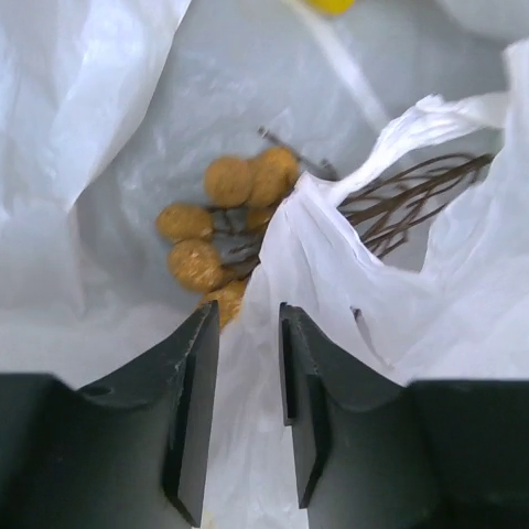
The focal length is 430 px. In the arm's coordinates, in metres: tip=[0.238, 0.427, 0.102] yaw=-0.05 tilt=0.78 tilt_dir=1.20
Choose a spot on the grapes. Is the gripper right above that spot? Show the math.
Grapes: at (196, 265)
Spot straight below the gripper: (214, 284)
Offset right in the image: about -0.008 m
Offset up in the image: about 0.010 m
Image right, in the arm's axes = (cos(yaw), sin(yaw)) = (cos(-0.05), sin(-0.05)) = (0.999, -0.050)
Image up, in the arm's axes = (-sin(yaw), cos(yaw)) = (0.050, 0.999)
Move = offset right * image right + offset up * image up = -0.008 * (0.999, -0.050) + 0.010 * (0.050, 0.999) = (-0.007, 0.010) m
Target = tip + move = (0.238, 0.427) + (-0.007, 0.010) = (0.231, 0.437) m
Length of the move = sqrt((-0.007)^2 + 0.010^2) = 0.012 m
Lined up (within 0.02 m)? 0.012 < 0.02, so yes
